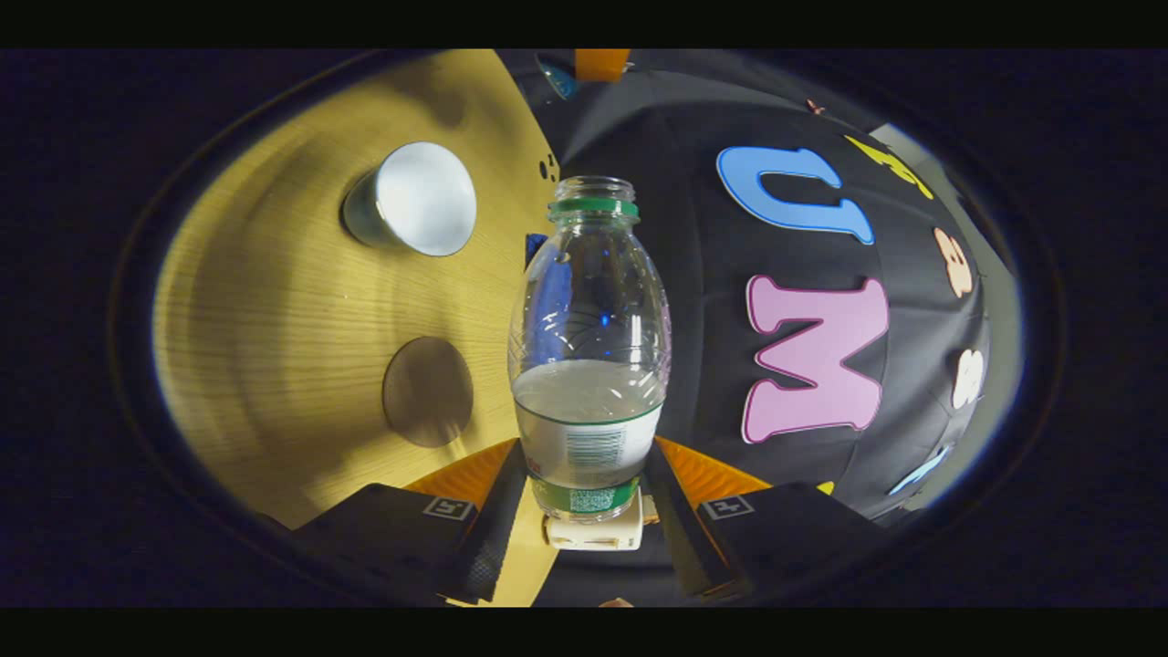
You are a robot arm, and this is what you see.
Q: How wide is the bottle, for grasping purposes?
A: 61 mm
